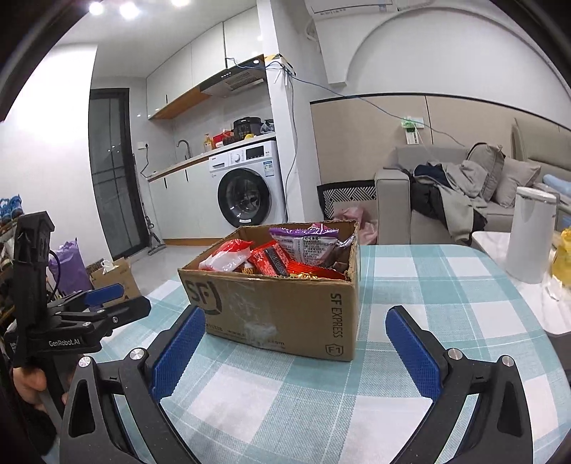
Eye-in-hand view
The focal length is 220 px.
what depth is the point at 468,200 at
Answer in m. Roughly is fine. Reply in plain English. The camera is 1.0 m from the point at 468,200.
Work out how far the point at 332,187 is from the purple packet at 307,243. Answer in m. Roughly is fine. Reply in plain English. roughly 2.0 m
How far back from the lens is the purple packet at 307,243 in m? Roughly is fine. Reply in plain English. Its depth is about 0.2 m.
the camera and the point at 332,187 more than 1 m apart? Yes
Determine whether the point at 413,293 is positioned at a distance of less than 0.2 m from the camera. No
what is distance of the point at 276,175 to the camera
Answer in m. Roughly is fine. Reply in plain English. Maybe 1.8 m.
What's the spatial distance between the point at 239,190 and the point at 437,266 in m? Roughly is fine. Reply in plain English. Around 1.9 m.
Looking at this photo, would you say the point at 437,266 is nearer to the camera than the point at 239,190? Yes
